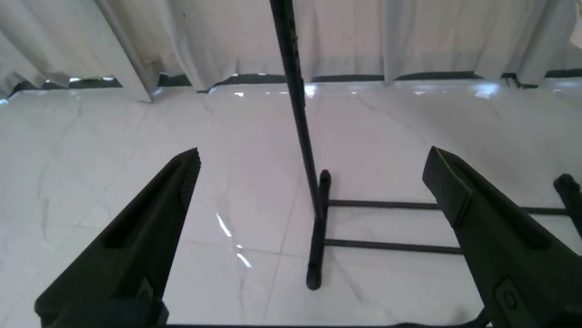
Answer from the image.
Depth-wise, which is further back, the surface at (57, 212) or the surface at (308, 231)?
The surface at (57, 212)

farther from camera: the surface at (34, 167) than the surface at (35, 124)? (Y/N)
N

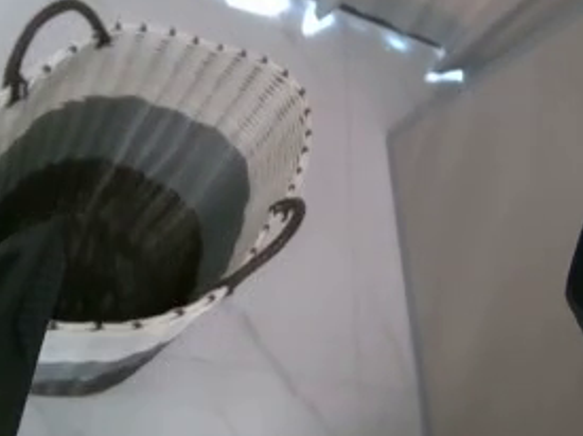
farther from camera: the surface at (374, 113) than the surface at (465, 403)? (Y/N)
Y

